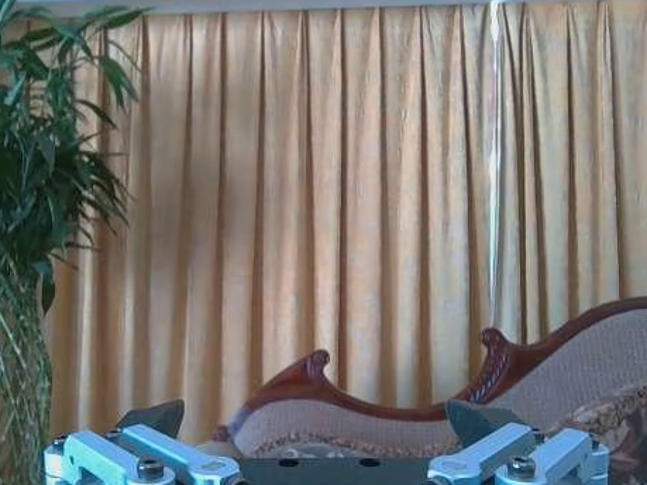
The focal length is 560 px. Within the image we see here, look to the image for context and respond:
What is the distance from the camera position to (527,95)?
2446 mm

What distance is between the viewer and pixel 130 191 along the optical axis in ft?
7.841

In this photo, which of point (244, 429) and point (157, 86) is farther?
point (157, 86)

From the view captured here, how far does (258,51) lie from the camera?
8.128 feet

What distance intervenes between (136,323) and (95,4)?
1343mm

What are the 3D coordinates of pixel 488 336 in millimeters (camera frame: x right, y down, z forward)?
(528, 303, 1794)

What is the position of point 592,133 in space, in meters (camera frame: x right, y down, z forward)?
(1.132, -0.457, 2.436)

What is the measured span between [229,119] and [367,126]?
23.64 inches

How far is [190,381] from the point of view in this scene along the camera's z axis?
2.335m

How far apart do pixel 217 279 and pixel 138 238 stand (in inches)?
15.45

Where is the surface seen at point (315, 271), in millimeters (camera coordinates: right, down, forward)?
(-38, 125, 2369)

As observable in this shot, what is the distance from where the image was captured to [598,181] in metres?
2.410

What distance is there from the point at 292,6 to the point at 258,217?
0.932 m

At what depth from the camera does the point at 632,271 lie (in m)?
2.361

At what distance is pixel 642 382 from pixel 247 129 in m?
1.743

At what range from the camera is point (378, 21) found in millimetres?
2483

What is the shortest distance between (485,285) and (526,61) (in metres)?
0.978

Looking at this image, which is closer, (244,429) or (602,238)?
(244,429)

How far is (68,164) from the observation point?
68.14 inches

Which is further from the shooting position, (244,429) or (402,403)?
(402,403)

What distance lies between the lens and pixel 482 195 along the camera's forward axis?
2.371 m
